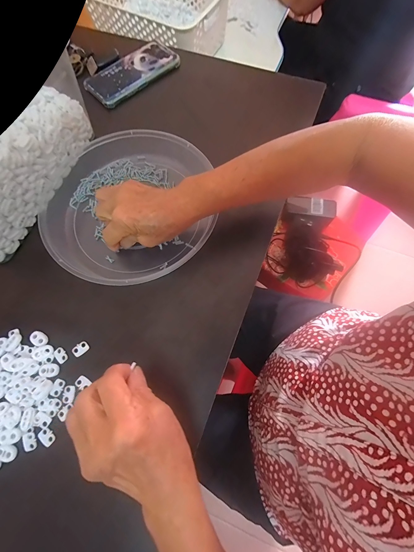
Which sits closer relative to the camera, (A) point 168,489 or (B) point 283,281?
(A) point 168,489

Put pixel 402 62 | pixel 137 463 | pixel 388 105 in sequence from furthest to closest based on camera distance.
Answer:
1. pixel 402 62
2. pixel 388 105
3. pixel 137 463

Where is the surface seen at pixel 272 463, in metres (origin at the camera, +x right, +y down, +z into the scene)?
(0.081, 0.233, 0.309)

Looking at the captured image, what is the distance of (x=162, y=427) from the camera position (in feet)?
0.661

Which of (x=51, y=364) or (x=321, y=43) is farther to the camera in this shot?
(x=321, y=43)

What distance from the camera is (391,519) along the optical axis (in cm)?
16.7

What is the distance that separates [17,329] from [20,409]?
0.094 meters

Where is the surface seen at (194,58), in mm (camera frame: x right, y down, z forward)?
(-23, -410, 470)

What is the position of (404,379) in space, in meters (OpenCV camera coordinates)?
(0.156, 0.082, 0.196)

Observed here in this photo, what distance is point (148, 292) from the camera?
0.324 metres

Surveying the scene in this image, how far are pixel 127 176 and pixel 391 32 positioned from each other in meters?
0.754

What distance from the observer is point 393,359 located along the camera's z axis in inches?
8.28

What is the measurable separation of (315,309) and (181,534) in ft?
1.283

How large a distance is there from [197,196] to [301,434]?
27.4cm

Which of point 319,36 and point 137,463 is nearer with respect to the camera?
point 137,463

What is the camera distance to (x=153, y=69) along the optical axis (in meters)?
0.448

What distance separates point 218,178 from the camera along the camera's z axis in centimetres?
26.8

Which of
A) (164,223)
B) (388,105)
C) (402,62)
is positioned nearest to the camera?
(164,223)

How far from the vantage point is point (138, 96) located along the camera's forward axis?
1.488 ft

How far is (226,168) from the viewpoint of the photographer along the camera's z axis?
0.888 ft

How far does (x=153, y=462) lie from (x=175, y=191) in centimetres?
24.8

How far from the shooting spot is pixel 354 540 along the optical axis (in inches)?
7.25

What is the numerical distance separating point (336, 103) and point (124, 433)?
0.904 meters
